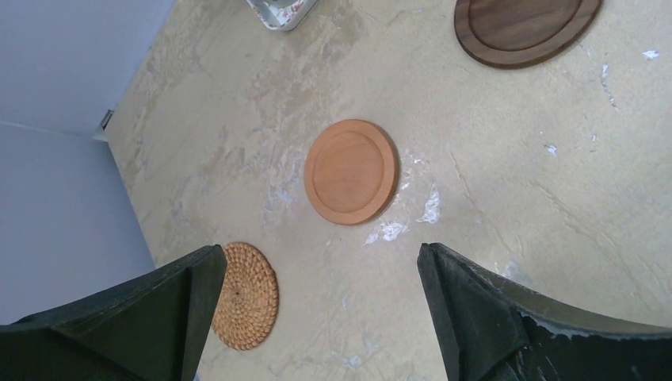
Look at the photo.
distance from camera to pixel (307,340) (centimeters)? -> 30.6 centimeters.
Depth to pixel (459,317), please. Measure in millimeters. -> 107 millimeters.
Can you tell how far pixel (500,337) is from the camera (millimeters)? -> 80 millimeters.
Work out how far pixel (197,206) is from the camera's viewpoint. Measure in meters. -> 0.404 meters.
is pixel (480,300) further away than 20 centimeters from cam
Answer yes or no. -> No.
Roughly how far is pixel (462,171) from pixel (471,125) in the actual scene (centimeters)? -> 3.4 centimeters.
